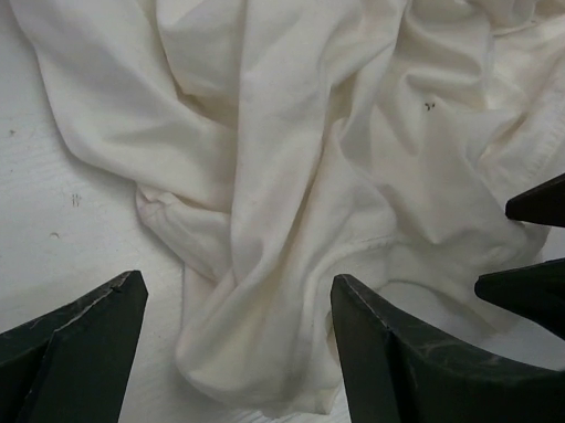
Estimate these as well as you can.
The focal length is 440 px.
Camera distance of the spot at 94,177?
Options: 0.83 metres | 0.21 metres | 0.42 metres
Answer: 0.21 metres
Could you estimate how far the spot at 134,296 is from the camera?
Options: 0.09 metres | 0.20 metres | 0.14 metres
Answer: 0.14 metres
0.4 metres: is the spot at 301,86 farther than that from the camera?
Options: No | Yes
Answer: No
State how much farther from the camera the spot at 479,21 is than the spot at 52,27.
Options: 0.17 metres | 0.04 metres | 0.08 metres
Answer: 0.08 metres
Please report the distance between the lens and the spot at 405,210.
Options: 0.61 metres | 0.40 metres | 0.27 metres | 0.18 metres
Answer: 0.27 metres
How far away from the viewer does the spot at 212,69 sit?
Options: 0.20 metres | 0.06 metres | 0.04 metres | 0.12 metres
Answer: 0.20 metres
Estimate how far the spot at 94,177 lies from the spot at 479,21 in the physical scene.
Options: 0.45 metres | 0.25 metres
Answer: 0.25 metres
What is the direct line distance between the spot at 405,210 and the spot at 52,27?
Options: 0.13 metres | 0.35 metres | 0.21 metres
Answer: 0.21 metres
